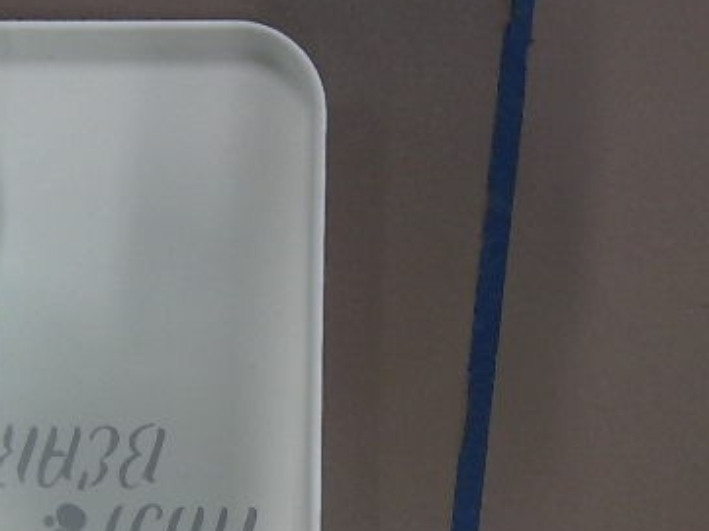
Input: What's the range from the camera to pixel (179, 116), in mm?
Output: Its depth is about 338mm.
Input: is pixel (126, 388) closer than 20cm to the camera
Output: No
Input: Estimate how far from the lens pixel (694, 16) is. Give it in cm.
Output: That's 35.2cm.
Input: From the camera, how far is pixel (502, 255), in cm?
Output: Somewhere near 34.2cm.
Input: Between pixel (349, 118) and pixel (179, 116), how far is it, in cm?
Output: They're about 6.4cm apart.
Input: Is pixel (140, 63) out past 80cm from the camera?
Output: No
